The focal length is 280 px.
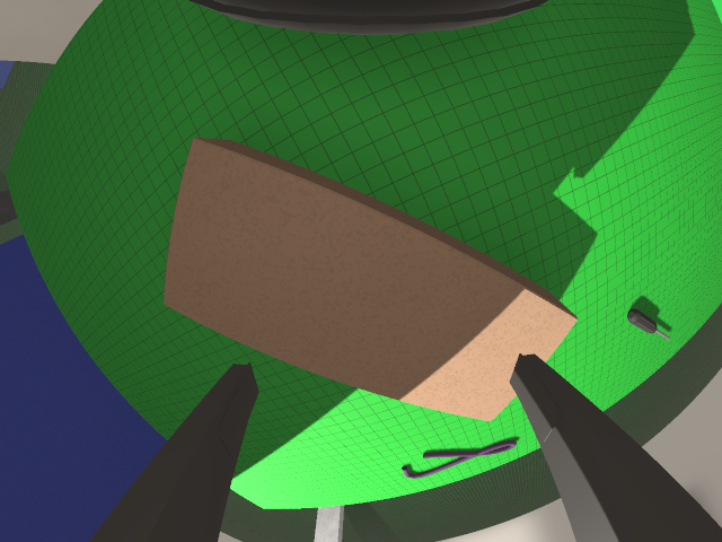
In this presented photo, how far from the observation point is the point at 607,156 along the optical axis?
4.54 inches

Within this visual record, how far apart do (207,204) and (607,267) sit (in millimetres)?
236

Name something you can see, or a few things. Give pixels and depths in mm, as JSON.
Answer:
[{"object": "screwdriver", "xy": [644, 322], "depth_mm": 147}, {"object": "box", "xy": [350, 285], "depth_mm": 111}]

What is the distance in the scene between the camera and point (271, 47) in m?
0.103

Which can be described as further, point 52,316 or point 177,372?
point 52,316

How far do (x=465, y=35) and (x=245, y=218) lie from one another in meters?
0.135

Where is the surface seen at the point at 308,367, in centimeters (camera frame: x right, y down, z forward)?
(-2.5, 4.6, 12.8)

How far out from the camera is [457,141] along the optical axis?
0.120m

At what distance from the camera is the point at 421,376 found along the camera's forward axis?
13.0 cm

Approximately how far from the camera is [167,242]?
0.142 m

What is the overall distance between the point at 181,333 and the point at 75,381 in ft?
1.222

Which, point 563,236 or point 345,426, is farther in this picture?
point 345,426

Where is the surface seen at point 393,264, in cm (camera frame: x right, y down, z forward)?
(1.2, -0.2, 10.8)

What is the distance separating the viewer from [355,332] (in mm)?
120

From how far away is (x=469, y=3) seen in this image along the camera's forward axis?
0.250 ft

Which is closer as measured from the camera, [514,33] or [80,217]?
[514,33]

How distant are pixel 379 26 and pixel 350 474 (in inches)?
12.75

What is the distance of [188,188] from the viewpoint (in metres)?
0.096
